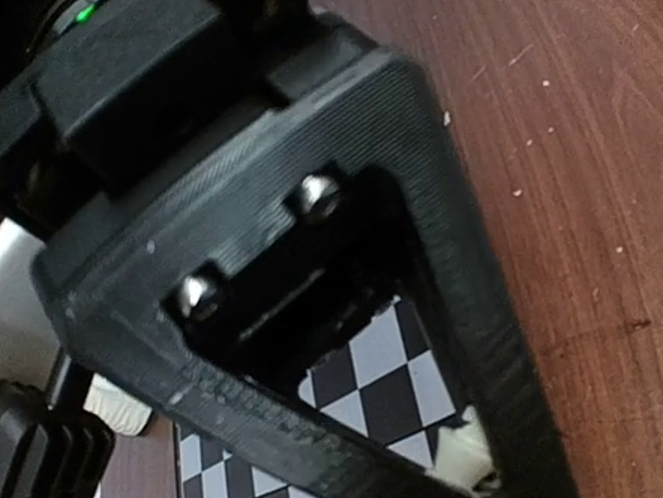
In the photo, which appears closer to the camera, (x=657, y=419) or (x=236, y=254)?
(x=236, y=254)

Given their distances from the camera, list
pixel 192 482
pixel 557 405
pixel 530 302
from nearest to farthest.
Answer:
pixel 557 405, pixel 530 302, pixel 192 482

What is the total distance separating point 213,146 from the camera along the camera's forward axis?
0.07 m

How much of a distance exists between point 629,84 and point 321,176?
0.21 m

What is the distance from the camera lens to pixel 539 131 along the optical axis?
23.2 centimetres

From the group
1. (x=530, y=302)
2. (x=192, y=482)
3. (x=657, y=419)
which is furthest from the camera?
(x=192, y=482)

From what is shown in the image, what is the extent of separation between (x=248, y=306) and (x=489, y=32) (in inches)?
10.96

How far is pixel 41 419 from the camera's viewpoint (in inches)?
3.28

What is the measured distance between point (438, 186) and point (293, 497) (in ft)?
0.75

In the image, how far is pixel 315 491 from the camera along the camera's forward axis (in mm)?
59

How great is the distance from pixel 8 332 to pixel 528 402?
9.7cm

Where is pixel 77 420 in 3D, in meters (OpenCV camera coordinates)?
(-0.054, 0.034, 0.092)

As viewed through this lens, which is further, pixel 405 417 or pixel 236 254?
pixel 405 417

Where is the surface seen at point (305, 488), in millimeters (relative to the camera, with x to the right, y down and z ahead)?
(-4, 31, 60)

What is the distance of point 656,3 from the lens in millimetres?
200

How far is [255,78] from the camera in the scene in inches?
2.75

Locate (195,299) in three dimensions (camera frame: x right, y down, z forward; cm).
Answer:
(-1.7, 0.6, 6.3)

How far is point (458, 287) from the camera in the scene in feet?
0.22

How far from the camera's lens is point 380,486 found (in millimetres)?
59

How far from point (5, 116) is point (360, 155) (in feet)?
0.17

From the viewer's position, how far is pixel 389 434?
0.21 m

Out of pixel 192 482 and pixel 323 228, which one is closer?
pixel 323 228
